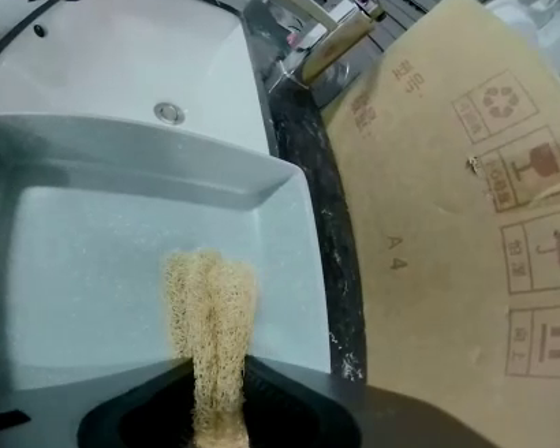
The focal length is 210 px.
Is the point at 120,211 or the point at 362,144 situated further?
the point at 362,144

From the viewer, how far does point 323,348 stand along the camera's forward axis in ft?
0.389

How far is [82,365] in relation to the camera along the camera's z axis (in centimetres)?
5.9

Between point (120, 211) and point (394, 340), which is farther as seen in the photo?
point (394, 340)

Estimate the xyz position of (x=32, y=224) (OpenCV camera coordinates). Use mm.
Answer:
(-127, -6, 59)

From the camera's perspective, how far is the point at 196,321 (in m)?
0.091

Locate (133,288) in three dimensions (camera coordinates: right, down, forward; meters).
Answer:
(-0.080, 0.035, 0.090)

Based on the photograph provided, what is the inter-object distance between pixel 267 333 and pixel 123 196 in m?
0.133

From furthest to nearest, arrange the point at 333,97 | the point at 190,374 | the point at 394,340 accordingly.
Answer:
1. the point at 333,97
2. the point at 394,340
3. the point at 190,374

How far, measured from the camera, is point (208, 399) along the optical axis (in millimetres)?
73

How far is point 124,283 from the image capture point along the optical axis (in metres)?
0.088

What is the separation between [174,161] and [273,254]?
0.092 m

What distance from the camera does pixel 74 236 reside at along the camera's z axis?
0.075 m

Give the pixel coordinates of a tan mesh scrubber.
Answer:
(212,303)

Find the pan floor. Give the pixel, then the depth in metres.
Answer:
(85, 265), 0.076 metres

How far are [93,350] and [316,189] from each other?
247 mm

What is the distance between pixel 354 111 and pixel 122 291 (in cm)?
34.7

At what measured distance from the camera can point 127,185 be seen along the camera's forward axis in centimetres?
10.3

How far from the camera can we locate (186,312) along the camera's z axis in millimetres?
94
